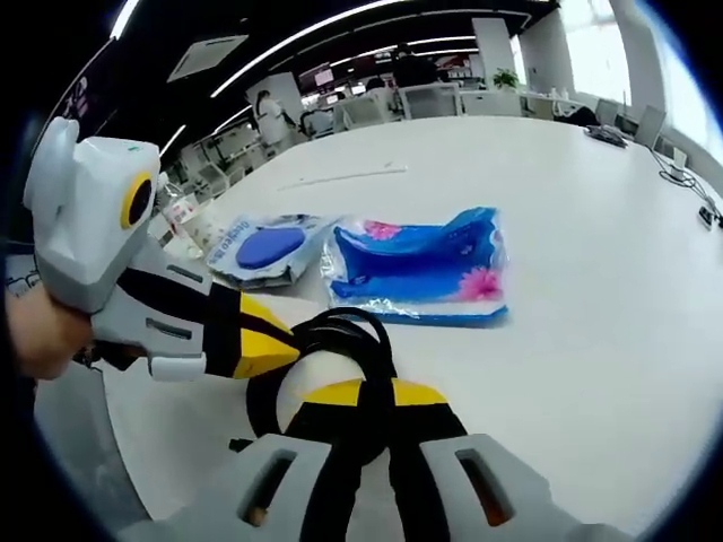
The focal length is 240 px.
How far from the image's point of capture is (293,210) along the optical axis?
0.358 meters

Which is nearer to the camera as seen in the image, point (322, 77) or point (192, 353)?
point (192, 353)

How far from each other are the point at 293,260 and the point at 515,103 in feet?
18.340

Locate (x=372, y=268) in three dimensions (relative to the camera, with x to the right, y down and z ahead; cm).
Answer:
(0.0, -0.6, 18.5)

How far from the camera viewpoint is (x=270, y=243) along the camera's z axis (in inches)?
10.70

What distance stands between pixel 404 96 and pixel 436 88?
9.76 inches

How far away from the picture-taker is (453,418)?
68 millimetres

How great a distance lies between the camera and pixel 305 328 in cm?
16.1

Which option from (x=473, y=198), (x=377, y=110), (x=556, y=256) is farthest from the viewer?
(x=377, y=110)

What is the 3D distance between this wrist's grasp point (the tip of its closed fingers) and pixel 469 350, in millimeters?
48

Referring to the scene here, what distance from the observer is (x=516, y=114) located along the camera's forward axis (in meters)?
3.460

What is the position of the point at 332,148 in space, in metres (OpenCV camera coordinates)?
(-0.125, -0.399, 0.664)

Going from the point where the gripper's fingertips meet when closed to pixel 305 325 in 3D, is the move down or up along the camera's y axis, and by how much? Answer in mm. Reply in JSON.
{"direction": "up", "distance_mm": 20}

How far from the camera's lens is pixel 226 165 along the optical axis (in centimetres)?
389.5

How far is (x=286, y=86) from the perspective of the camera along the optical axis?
375.5 centimetres

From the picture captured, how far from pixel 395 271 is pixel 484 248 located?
6.8 cm

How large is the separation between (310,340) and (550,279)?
185mm

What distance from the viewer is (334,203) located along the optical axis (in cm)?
33.1

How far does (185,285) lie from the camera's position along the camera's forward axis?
0.367 feet

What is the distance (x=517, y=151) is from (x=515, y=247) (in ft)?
0.995

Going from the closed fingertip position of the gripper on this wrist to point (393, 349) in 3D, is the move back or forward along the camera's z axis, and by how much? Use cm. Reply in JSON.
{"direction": "forward", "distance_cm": 1.9}

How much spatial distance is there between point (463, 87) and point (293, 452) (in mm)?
5788

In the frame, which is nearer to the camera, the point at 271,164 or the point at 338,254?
the point at 338,254

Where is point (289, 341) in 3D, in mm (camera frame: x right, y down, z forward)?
(-57, 45, 152)

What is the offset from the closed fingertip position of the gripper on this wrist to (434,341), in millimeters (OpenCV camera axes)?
(27, -14, 15)

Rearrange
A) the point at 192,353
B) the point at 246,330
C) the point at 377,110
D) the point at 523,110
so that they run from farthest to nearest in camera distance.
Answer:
the point at 523,110 → the point at 377,110 → the point at 246,330 → the point at 192,353

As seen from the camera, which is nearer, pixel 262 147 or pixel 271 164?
pixel 271 164
